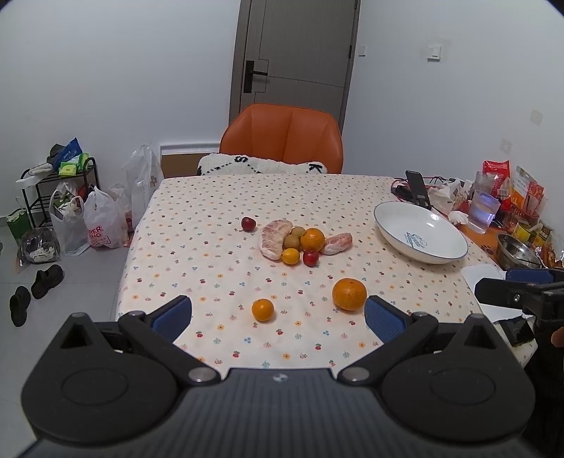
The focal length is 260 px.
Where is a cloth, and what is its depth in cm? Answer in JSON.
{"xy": [190, 247], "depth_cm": 39.0}
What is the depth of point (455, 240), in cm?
44.8
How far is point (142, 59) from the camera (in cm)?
125.4
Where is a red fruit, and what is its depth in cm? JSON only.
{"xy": [310, 256], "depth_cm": 37.8}
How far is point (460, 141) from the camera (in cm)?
94.6
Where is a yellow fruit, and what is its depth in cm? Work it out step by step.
Location: (312, 239)
Endpoints: (300, 239), (324, 239)
Apparent size = 324 − 300 = 24 px
Real size ≈ 3.7 cm
Distance = focal length × real size ÷ apparent size = 260 × 3.7 ÷ 24 = 40.1 cm
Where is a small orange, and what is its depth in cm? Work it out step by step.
Location: (349, 291)
Endpoints: (343, 309), (354, 279)
Apparent size = √((354 − 343)² + (309 − 279)²) = 32 px
Real size ≈ 3.9 cm
Distance = focal length × real size ÷ apparent size = 260 × 3.9 ÷ 32 = 31.7 cm
